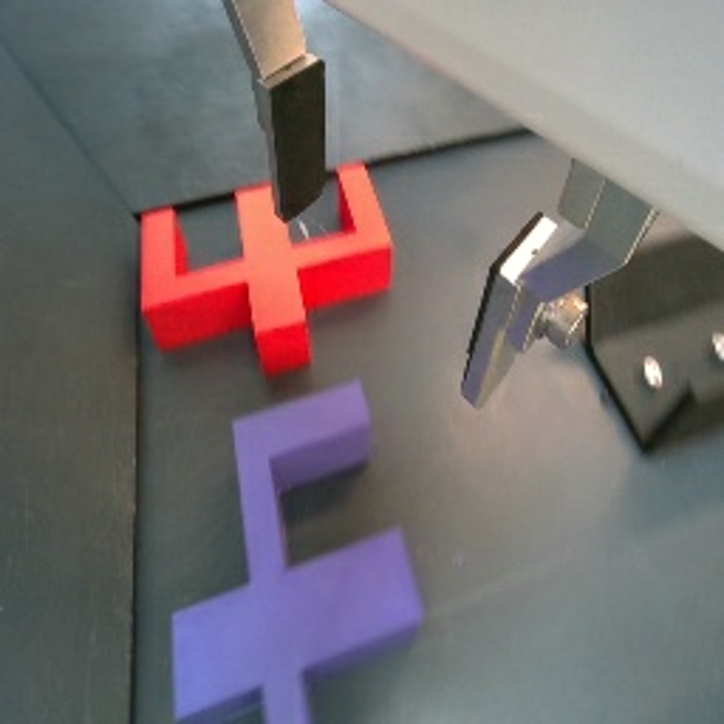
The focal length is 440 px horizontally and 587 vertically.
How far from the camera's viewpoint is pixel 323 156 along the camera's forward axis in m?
0.172

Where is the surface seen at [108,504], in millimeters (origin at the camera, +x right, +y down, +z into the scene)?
(-120, 52, 216)

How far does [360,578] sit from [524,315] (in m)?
0.117

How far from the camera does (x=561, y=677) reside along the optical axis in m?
0.198

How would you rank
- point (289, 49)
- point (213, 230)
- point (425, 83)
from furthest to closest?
point (425, 83), point (213, 230), point (289, 49)

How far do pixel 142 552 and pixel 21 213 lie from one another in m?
0.161

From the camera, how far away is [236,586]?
0.216m

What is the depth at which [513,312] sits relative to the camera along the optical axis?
0.113m

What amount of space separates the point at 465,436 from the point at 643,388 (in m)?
0.110

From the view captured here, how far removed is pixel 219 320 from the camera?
0.926 feet

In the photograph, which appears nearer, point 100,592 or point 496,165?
point 100,592

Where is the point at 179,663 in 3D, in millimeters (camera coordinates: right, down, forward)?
(-69, 89, 174)

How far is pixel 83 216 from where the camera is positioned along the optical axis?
0.288m

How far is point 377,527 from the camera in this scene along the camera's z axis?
0.753 feet

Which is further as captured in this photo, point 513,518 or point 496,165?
point 496,165

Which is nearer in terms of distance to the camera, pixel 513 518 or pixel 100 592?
pixel 100 592

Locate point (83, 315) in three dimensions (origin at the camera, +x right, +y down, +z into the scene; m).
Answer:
(-0.156, -0.022, 0.254)

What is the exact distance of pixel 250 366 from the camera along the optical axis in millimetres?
276

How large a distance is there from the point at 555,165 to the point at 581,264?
314mm

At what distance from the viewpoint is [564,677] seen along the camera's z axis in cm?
19.8

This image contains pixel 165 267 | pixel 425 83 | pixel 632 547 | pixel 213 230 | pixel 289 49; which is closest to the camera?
pixel 289 49

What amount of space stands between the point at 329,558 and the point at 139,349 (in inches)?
6.74

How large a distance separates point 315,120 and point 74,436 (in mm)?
167
